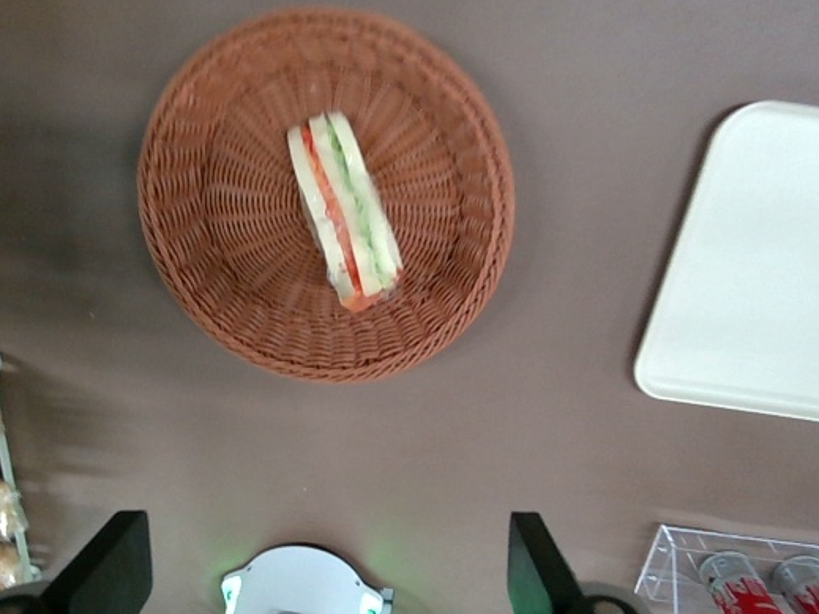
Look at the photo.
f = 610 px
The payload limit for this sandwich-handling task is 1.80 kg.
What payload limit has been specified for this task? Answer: The specified payload limit is 1.80 kg.
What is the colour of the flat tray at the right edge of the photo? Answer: The flat tray is white.
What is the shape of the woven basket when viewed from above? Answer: Round.
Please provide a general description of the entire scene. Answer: A wrapped sandwich lies in a woven basket on a greyish-brown surface, with a pale tray at the right edge. A transparent container holding cans with red labels is at the lower right, and some wrapped items are partly visible at the left edge. Two dark gripper fingers and a white rounded object appear along the bottom.
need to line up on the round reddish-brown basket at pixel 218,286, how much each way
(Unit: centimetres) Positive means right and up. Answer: -12.8, 2.3
